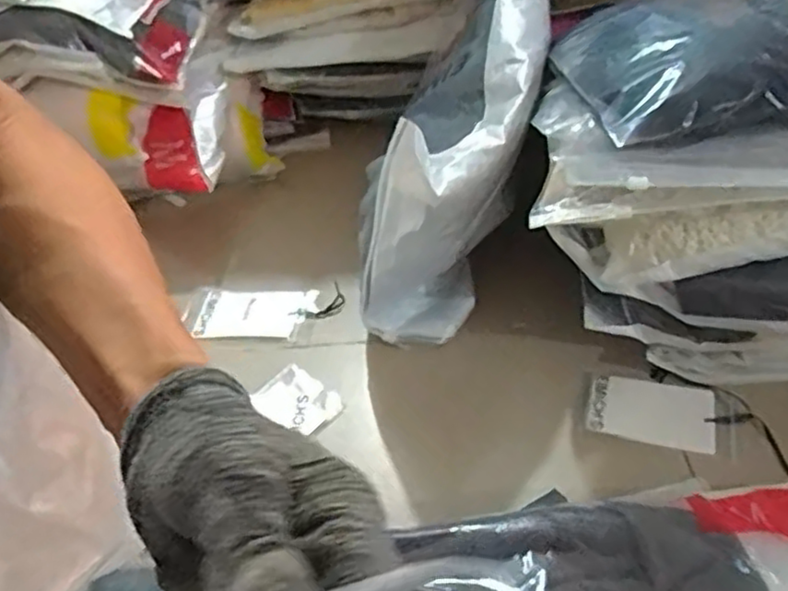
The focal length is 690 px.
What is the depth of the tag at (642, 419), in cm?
57.9
